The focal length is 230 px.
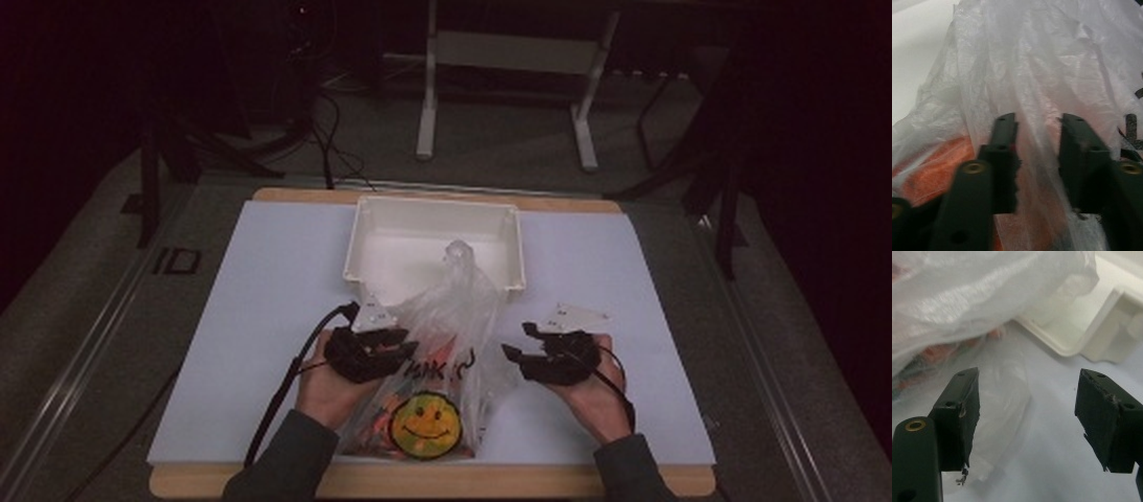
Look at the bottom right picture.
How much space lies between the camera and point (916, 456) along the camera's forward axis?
0.182 feet

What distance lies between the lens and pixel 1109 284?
0.891 feet

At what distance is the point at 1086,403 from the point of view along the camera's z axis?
0.318 feet

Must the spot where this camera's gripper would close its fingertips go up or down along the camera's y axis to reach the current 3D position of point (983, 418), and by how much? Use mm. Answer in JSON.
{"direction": "down", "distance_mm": 25}

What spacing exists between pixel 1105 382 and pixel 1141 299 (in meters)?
0.073

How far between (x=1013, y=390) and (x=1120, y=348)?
91 mm

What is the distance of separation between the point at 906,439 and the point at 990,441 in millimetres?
105

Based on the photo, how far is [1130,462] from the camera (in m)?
0.079

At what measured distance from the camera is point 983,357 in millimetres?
197

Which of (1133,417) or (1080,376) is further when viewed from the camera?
(1080,376)

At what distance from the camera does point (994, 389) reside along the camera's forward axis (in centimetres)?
18.3

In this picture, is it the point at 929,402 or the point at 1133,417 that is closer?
the point at 1133,417

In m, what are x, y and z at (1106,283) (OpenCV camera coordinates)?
(0.105, -0.111, 0.273)

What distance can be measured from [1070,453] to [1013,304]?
10.8 cm

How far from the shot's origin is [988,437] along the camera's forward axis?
16.3 centimetres

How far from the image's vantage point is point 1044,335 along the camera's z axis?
0.189 meters

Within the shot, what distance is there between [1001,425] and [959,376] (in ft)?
0.264

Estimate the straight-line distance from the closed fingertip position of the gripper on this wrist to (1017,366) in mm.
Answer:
86

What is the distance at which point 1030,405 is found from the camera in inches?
7.09

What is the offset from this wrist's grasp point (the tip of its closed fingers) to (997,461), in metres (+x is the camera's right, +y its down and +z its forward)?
(-0.017, 0.052, 0.042)

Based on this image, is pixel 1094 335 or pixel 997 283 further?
pixel 1094 335

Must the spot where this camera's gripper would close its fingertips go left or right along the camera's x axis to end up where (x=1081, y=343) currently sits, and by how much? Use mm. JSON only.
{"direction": "right", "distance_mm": 43}

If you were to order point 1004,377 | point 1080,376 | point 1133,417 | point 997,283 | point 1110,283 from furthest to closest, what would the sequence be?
point 1110,283 → point 1004,377 → point 997,283 → point 1080,376 → point 1133,417

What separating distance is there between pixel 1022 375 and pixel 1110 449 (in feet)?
0.398

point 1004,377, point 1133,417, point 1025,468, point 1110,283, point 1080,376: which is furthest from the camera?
point 1110,283

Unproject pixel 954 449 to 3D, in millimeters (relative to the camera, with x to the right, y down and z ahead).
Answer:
(-21, 24, 75)

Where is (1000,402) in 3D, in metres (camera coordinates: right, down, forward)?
(-0.014, 0.020, 0.178)
